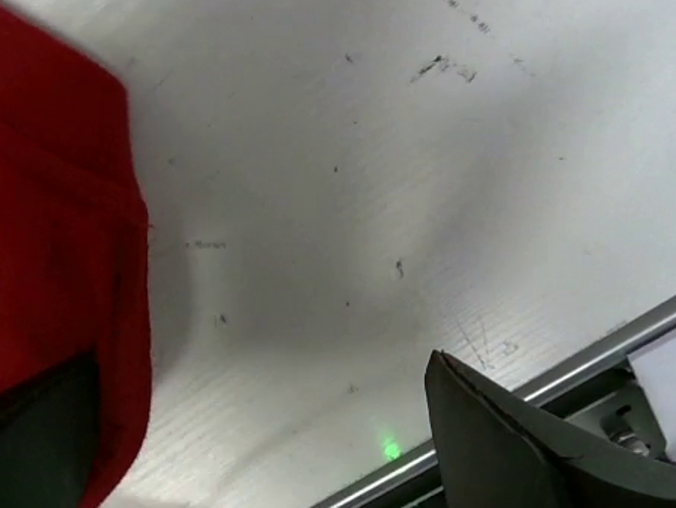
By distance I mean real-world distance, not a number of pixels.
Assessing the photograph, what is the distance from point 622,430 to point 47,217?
23.4cm

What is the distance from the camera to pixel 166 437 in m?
0.18

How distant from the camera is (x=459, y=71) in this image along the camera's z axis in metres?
0.14

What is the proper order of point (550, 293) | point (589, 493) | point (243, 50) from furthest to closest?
point (550, 293) > point (243, 50) > point (589, 493)

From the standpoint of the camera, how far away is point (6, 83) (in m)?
0.11

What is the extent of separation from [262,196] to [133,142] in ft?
0.10

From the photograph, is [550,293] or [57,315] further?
[550,293]

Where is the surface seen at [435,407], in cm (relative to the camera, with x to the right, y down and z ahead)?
(2.4, 3.8, 14.4)

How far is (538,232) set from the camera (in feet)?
0.57

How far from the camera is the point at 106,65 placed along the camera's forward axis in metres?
0.11

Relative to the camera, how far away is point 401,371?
0.20 m

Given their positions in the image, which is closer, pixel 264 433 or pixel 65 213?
pixel 65 213

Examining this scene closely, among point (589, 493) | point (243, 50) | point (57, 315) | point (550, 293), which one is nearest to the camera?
point (589, 493)

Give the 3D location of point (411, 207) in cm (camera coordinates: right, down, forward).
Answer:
(1.9, -1.2, 15.5)

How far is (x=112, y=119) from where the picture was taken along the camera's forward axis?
0.12 meters

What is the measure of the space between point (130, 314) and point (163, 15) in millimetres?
66

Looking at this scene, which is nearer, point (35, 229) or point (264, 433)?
point (35, 229)

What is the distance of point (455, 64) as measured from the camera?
0.14 m

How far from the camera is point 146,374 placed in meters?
0.15

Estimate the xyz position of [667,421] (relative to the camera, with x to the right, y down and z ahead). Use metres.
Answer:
(0.138, 0.071, 0.252)

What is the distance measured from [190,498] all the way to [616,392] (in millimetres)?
167

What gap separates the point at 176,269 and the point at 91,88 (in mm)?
49

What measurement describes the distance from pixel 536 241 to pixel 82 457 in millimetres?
134
